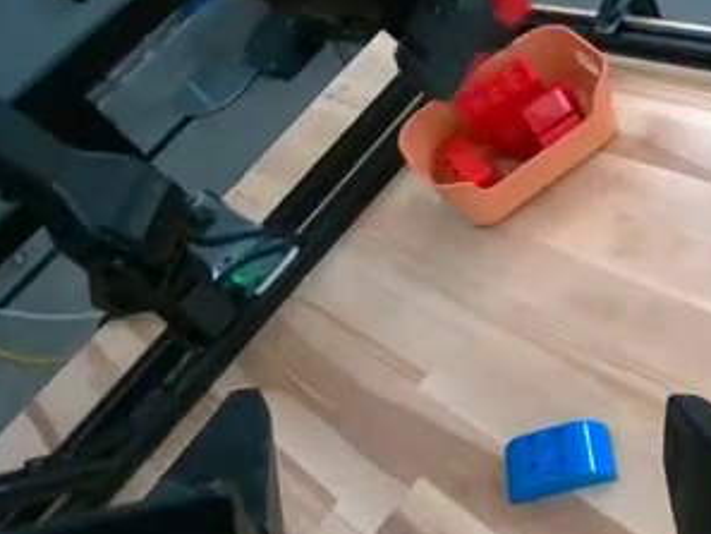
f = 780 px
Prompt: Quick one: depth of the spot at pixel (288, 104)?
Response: 264.3 cm or so.

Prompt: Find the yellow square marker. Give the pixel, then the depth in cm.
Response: The camera can't see the yellow square marker from here.

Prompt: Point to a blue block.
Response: (561, 458)

